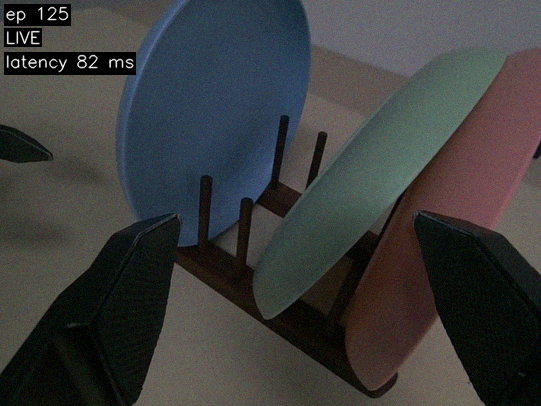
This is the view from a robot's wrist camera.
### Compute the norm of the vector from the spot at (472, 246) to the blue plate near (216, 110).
Roughly 20 cm.

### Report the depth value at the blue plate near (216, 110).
Roughly 24 cm.

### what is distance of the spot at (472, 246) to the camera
Roughly 7 cm.

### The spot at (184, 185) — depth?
Roughly 24 cm.

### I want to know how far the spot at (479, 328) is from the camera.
Roughly 7 cm.

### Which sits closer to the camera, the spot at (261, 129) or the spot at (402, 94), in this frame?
The spot at (402, 94).

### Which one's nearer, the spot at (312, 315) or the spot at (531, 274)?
The spot at (531, 274).

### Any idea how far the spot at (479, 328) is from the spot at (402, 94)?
Roughly 10 cm.

